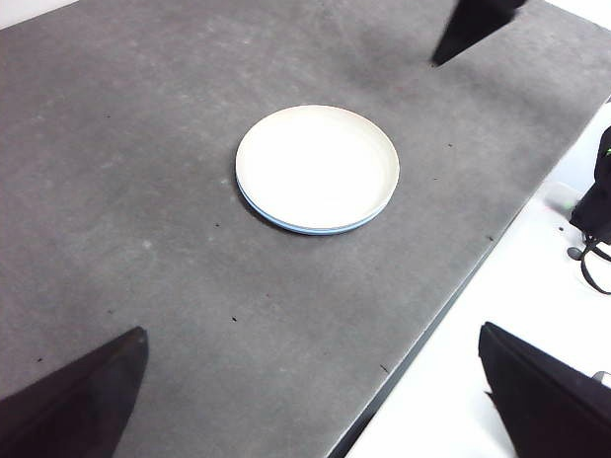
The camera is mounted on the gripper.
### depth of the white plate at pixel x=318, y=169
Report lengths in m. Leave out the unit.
0.573

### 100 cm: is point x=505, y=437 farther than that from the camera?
No

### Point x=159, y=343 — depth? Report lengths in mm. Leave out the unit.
441

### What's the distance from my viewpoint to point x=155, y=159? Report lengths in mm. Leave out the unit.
582

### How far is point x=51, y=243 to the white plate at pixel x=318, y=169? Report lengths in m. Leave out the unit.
0.317

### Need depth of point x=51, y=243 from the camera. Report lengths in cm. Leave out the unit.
50.0

